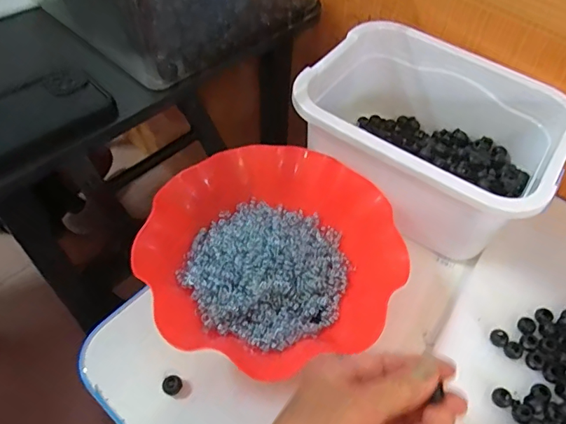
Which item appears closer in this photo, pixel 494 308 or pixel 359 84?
pixel 494 308

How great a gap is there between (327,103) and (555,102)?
0.834ft

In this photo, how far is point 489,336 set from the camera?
418 mm

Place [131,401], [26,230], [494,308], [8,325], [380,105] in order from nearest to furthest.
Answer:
[131,401], [494,308], [26,230], [380,105], [8,325]

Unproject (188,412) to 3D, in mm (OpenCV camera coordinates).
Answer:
(-77, 164, 388)

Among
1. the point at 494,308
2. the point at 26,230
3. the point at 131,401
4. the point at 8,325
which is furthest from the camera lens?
the point at 8,325

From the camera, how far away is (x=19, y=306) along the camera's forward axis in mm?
1247

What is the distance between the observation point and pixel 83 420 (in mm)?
1044

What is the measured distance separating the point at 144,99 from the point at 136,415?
0.283 m

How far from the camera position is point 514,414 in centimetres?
37.3

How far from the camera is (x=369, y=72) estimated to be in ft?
1.824

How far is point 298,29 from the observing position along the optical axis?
579mm

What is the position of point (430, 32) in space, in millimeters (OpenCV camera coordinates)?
(168, -204, 525)

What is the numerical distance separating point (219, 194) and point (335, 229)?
0.125m

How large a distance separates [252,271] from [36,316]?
1.078 m

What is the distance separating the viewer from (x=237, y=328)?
16.08 inches

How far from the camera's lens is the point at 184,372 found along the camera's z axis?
0.403m

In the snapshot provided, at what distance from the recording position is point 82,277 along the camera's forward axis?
60.6 centimetres

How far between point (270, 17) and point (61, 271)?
1.285ft

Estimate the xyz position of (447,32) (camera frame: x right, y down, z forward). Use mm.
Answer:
(184, -201, 516)

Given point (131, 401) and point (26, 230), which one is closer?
point (131, 401)

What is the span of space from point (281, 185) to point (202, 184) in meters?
0.080
